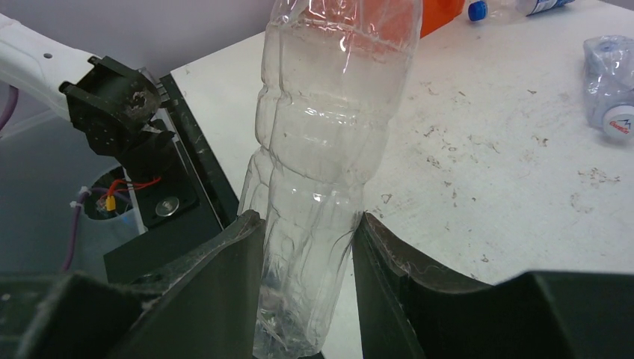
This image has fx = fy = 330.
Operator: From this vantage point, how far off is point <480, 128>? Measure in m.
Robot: around 0.419 m
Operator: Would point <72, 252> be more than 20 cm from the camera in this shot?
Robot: yes
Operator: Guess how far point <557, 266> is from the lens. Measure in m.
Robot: around 0.300 m
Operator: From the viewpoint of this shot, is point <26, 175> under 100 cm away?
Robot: yes
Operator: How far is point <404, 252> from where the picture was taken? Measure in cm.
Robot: around 9.5 cm
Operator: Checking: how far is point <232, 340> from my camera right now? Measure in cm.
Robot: around 9.1 cm
